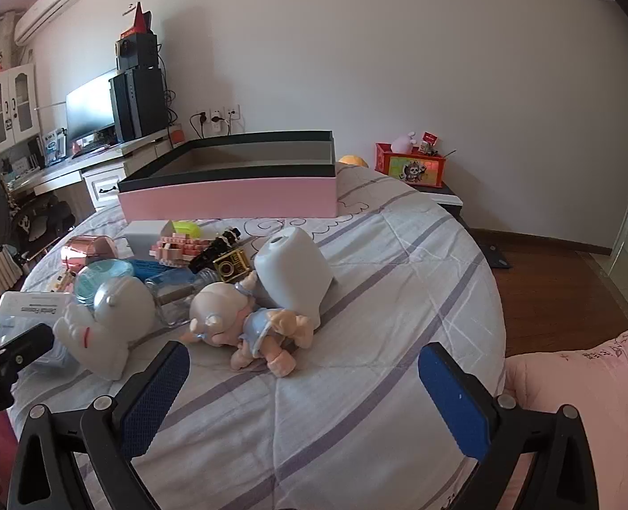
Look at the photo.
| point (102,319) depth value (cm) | 11.9 |
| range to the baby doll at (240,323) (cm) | 14.9 |
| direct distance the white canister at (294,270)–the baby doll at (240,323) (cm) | 4.3 |
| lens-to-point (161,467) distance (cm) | 8.5 |
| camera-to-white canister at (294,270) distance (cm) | 15.8 |
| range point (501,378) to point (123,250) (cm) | 35.8 |
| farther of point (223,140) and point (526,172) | point (526,172) |
